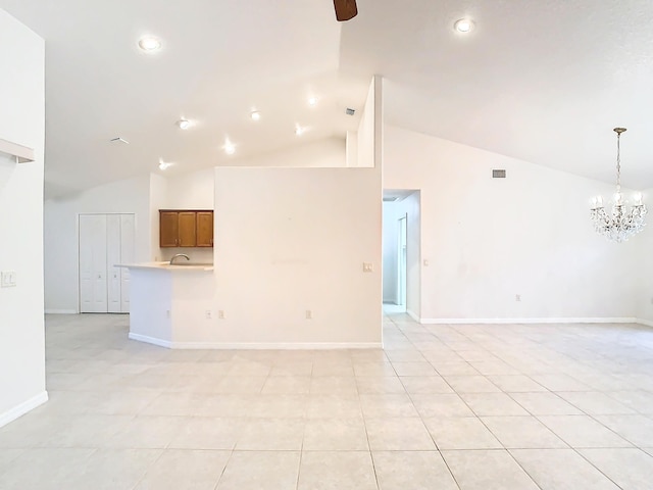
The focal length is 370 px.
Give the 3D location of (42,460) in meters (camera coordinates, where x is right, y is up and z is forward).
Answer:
(-1.74, -1.32, 2.27)

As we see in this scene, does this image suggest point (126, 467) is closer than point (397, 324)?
Yes

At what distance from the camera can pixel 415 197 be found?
683 centimetres

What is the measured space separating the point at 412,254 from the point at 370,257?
8.12 ft

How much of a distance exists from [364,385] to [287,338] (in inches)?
62.8

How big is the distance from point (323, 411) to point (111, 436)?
1521 millimetres

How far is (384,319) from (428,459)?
15.6 feet

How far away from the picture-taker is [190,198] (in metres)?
8.08

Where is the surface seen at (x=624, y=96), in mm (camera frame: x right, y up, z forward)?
(3143, 1563, 3912)

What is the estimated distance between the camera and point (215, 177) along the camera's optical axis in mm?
4883

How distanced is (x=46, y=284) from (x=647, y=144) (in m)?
10.4

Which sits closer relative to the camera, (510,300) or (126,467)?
(126,467)

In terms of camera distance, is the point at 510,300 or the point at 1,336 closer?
the point at 1,336

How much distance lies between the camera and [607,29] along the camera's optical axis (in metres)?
3.02

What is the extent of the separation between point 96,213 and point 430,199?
6468 mm

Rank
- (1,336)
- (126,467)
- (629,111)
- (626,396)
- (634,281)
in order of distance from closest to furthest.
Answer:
(126,467), (1,336), (626,396), (629,111), (634,281)

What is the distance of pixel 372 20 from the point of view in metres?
3.50

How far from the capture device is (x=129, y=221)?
7.41m

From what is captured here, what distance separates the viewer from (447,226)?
6.53m

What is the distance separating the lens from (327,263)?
4883 mm

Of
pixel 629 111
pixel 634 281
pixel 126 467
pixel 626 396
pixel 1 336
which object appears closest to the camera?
pixel 126 467

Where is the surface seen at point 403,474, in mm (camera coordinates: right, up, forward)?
(445, -1322, 2145)

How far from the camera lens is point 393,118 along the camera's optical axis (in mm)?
6141
